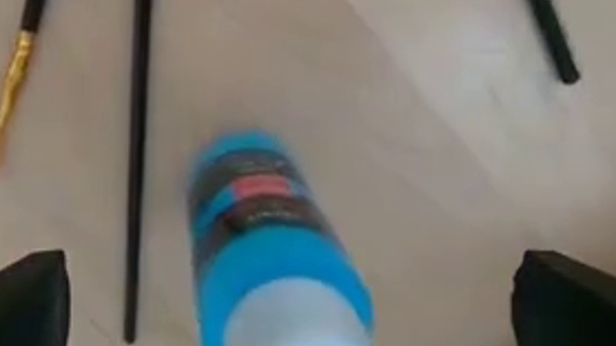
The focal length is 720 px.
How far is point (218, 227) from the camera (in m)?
0.158
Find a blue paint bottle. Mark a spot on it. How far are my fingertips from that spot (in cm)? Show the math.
Where the fingertips would meet: pixel (288, 276), depth ≈ 10.9 cm
Blue paint bottle: pixel (271, 296), depth ≈ 13.2 cm
Ahead = object depth - fingertip depth = 13.2 - 10.9 = 2.3 cm
Right of the fingertips ≈ -0.1 cm
Down from the fingertips ≈ 0.8 cm
Total distance = sqrt(ahead^2 + right^2 + down^2) = sqrt(2.3^2 + (-0.1)^2 + 0.8^2) = 2.4 cm
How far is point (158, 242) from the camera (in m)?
0.216
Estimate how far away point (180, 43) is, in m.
0.198
